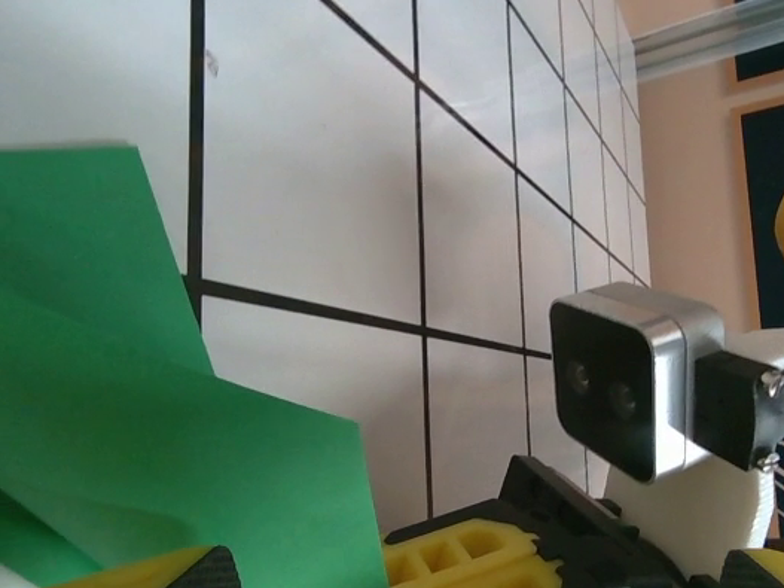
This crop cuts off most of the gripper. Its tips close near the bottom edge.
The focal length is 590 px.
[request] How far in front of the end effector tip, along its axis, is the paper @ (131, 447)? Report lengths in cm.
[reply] 1.2 centimetres
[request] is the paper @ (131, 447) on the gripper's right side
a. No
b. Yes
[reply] a. No
